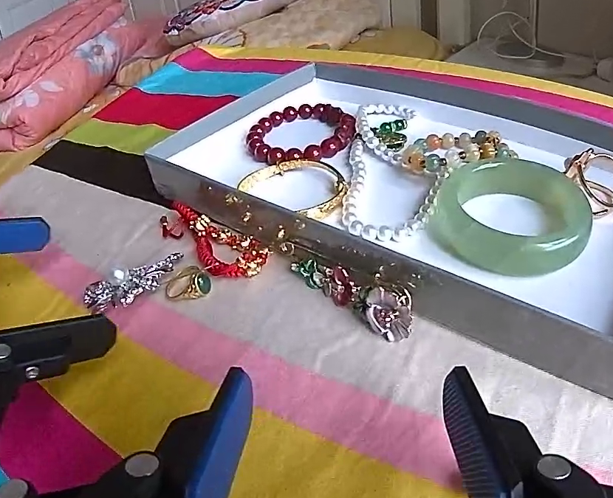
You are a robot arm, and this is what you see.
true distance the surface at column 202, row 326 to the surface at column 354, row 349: 6.9 cm.
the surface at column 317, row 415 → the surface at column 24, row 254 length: 23.7 cm.
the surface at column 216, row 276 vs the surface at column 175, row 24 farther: The surface at column 175, row 24.
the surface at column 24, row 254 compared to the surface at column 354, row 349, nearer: The surface at column 354, row 349.
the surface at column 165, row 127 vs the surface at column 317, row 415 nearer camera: The surface at column 317, row 415.
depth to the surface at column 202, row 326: 19.7 cm.
